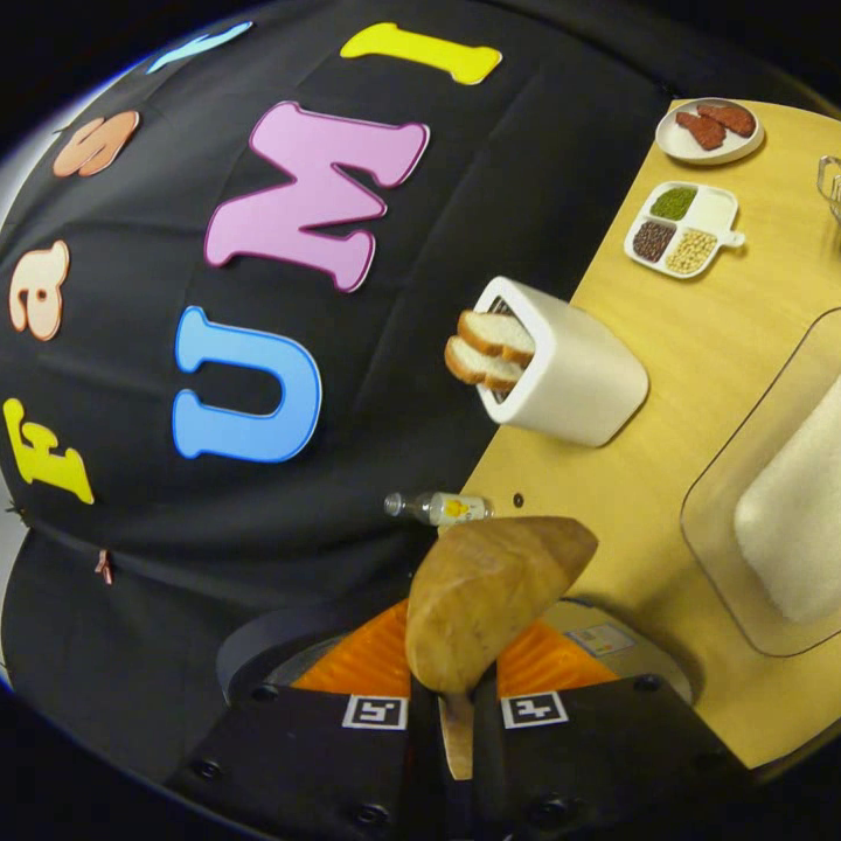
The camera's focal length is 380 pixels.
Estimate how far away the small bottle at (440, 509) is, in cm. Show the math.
Actual size ≈ 18.7 cm
Opposite edges: (384, 509), (492, 509)
Size in pixels = 492 - 384 = 108 px
Distance from the camera = focal length × actual size / size in pixels = 380 × 18.7 / 108 = 65.8 cm
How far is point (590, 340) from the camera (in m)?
0.374
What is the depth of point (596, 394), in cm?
37.6
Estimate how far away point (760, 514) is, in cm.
23.0
